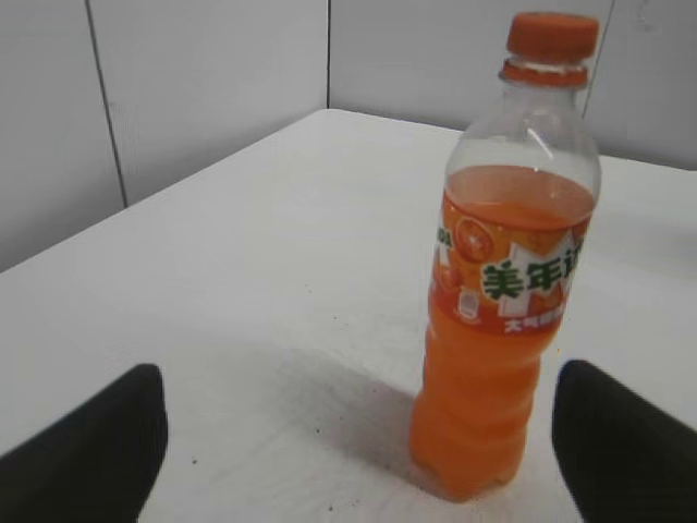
how far away is the orange label from the gripper's fingertips in x, y and z? use centimeters and camera axes x right, y up, z backward, measuring from the fingertips. -> [5.9, 2.2, -9.5]
Suppose the camera sits at the origin with axes x right, y up, z backward. Where, in centimeters, is the bottle? -> [6.5, 2.0, -20.4]
